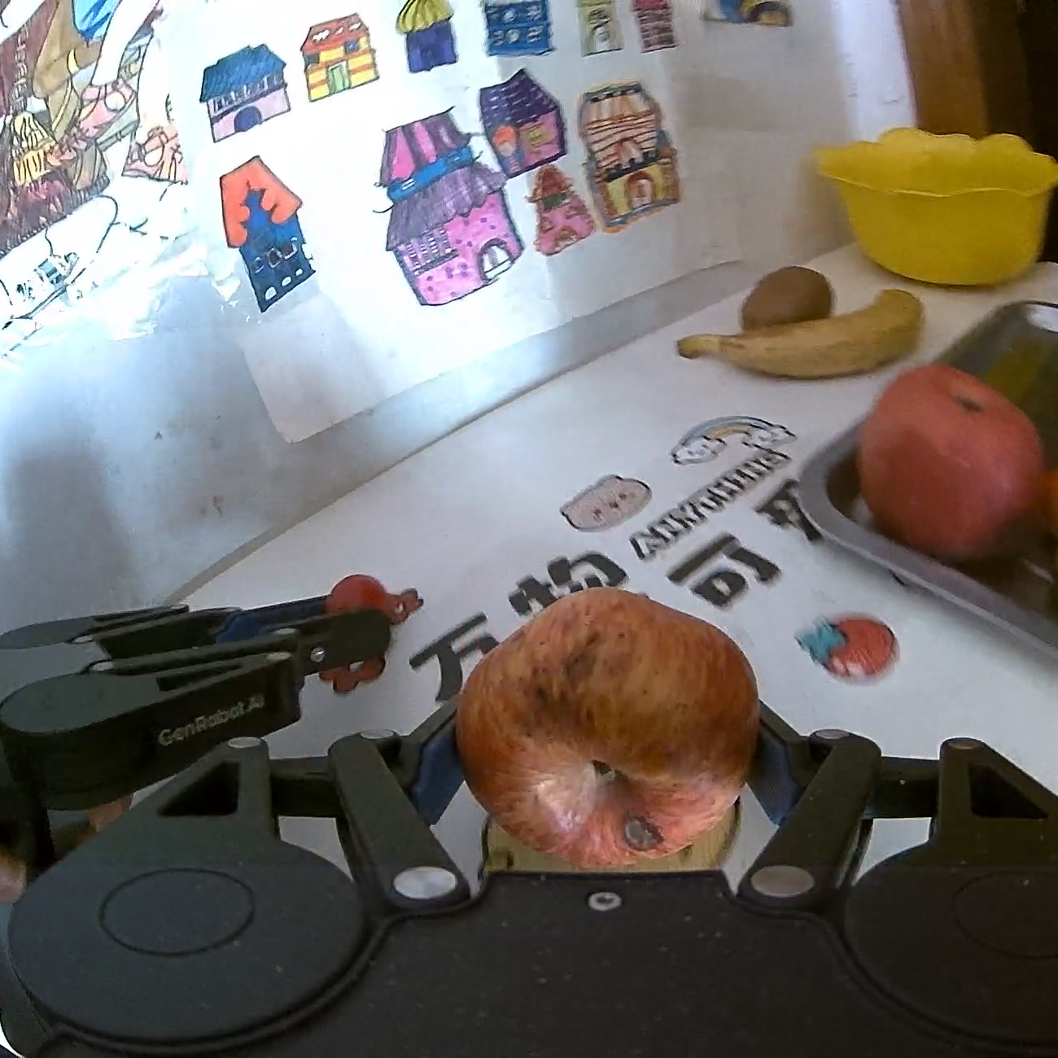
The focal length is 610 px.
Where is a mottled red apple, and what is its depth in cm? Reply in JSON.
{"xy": [606, 723], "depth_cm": 9.6}
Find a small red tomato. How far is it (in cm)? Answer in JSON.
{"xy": [357, 592], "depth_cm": 22.0}
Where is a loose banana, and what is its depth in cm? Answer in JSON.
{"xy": [809, 338], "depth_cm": 29.7}
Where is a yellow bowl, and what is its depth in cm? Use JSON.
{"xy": [944, 207], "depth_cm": 31.6}
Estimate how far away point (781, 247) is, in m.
0.461
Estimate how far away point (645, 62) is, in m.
0.315
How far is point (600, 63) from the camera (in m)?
0.299
